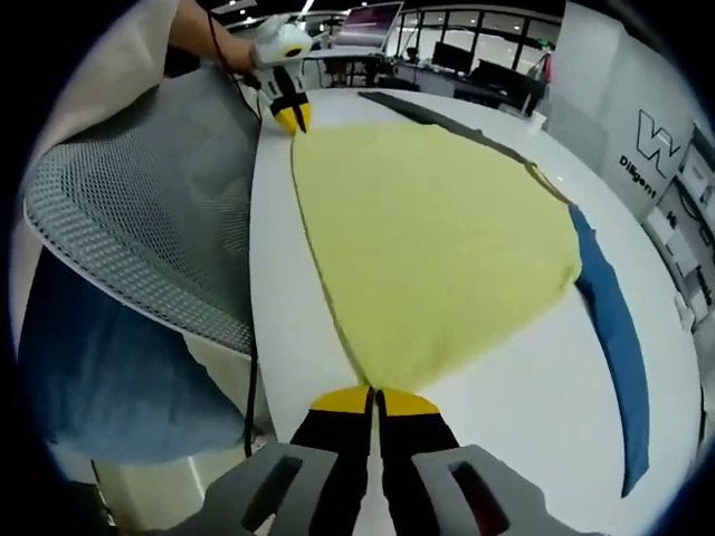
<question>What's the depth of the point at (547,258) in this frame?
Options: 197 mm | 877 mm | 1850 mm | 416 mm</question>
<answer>197 mm</answer>
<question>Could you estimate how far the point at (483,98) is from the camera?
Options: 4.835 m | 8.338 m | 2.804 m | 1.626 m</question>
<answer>1.626 m</answer>
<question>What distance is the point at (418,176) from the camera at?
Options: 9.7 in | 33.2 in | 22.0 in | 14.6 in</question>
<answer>9.7 in</answer>
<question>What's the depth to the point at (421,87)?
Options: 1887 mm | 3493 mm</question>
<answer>1887 mm</answer>
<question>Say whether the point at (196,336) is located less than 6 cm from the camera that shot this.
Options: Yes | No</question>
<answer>No</answer>
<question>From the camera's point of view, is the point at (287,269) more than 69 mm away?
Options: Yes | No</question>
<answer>Yes</answer>
